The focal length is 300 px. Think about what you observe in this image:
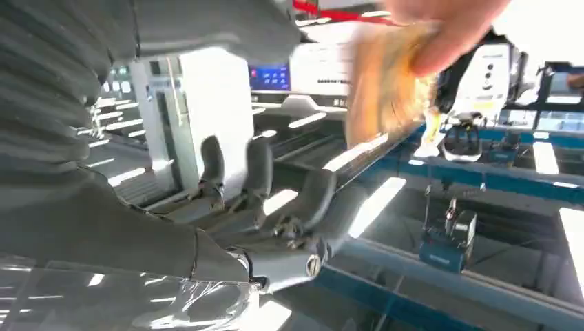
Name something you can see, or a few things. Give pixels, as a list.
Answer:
- blurred card (385, 86)

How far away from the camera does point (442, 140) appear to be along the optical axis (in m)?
1.836
